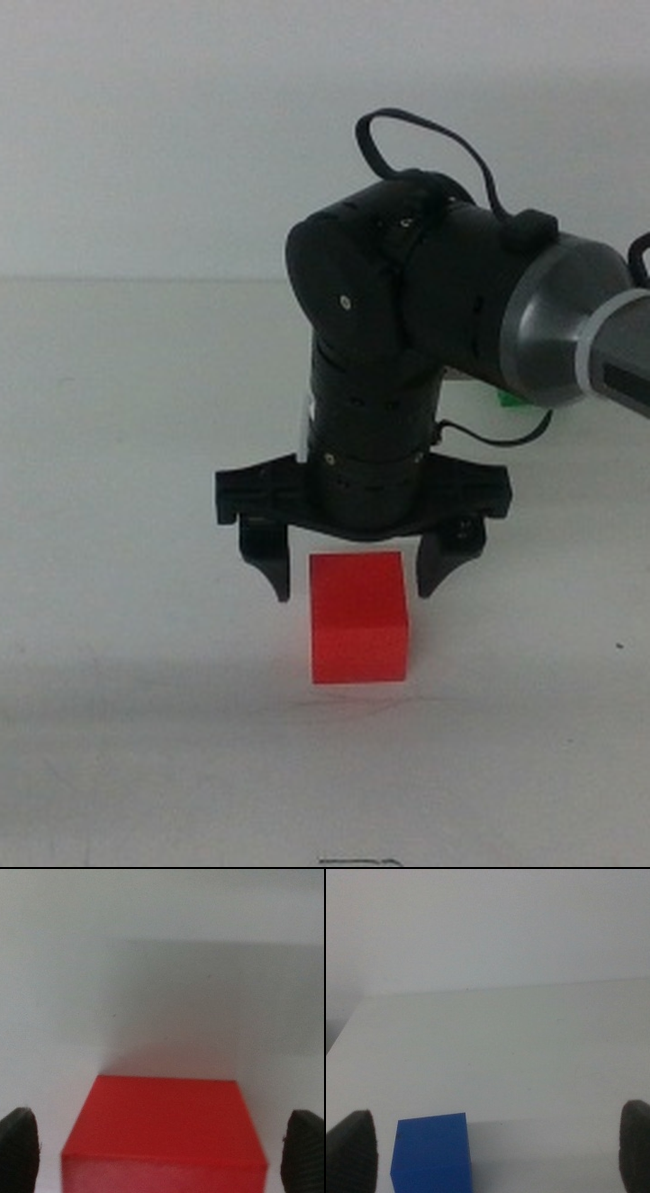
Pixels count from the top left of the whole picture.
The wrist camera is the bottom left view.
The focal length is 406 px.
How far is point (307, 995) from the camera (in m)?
0.14
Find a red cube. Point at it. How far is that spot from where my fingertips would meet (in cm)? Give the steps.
Where the fingertips would meet: at (160, 1138), depth ≈ 11.9 cm
Red cube: at (164, 1134), depth ≈ 11.9 cm
Ahead = object depth − fingertip depth = 11.9 − 11.9 = 0.0 cm
Right of the fingertips ≈ 0.1 cm
Down from the fingertips ≈ -0.1 cm
Straight-line distance = √(ahead² + right² + down²) = √(0.0² + 0.1² + (-0.1)²) = 0.1 cm
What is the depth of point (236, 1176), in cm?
10.9
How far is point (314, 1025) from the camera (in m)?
0.14
